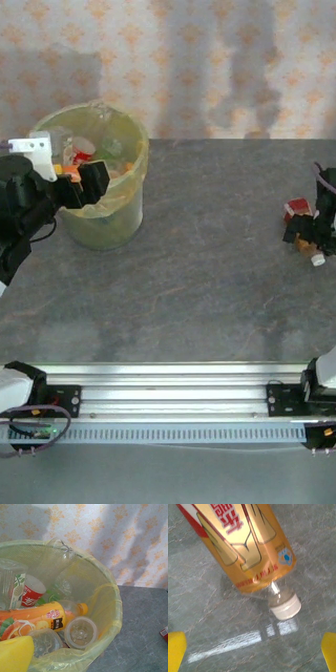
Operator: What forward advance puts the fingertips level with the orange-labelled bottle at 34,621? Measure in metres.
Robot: 0.110 meters
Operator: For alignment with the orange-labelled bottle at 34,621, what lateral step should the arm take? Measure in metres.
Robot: 0.110 meters left
